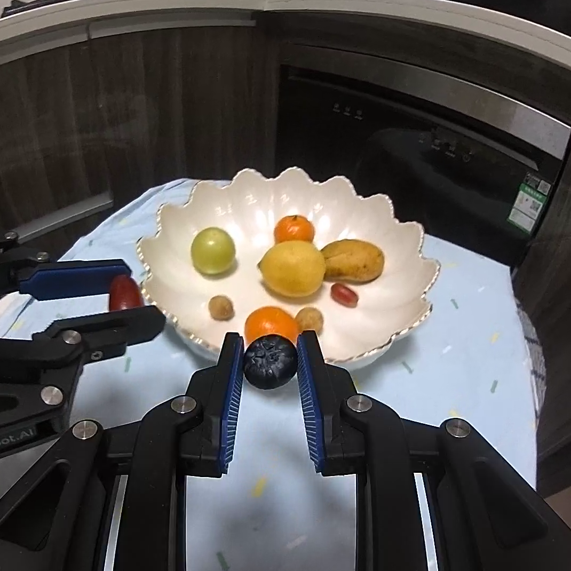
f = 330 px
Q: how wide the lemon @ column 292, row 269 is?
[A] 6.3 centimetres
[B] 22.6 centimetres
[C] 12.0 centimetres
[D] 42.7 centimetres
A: A
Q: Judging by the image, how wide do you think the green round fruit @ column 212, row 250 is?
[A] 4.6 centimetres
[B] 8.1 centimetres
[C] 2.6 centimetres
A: A
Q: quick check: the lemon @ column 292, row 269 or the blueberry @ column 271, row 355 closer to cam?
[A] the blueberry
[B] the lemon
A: A
